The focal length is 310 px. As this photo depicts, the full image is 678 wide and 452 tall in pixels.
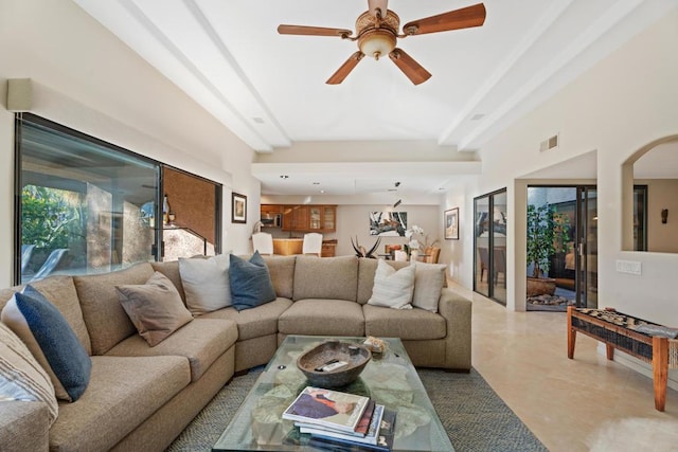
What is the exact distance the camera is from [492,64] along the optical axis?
319 cm

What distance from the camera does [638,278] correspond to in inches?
102

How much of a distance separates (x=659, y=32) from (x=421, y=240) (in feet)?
23.6

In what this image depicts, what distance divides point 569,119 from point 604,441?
3.10 metres

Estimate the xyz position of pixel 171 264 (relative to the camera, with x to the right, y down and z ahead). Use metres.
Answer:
(-1.48, 0.34, 2.70)

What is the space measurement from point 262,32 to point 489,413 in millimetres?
3447

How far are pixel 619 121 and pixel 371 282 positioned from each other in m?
2.68

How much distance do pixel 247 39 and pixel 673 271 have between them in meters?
4.00

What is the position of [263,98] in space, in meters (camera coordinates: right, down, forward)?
(-1.02, -1.71, 4.12)

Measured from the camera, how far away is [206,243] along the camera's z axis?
4.80 metres

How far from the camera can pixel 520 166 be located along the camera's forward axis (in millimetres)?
4355

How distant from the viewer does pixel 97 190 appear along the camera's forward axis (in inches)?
104

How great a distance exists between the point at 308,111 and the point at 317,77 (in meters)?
1.04

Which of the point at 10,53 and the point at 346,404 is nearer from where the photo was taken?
the point at 346,404

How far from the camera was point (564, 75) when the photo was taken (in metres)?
3.21

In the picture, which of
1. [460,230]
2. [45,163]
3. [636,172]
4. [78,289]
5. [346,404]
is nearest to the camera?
[346,404]

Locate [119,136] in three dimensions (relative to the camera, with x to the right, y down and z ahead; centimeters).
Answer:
(-187, -76, 260)

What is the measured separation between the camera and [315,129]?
5.37 meters

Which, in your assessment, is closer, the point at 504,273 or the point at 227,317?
the point at 227,317

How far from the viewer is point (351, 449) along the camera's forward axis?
1122 mm

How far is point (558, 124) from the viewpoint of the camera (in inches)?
139

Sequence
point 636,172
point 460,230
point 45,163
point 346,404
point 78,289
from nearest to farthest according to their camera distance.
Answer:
point 346,404, point 78,289, point 45,163, point 636,172, point 460,230
